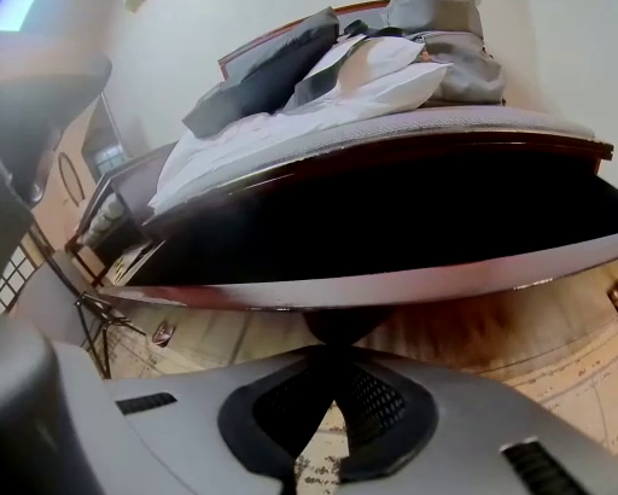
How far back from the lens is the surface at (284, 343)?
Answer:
19.7 inches
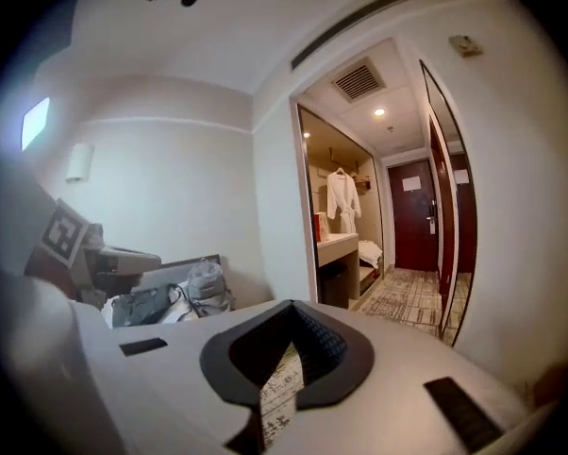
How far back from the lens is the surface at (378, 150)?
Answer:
79.1 inches
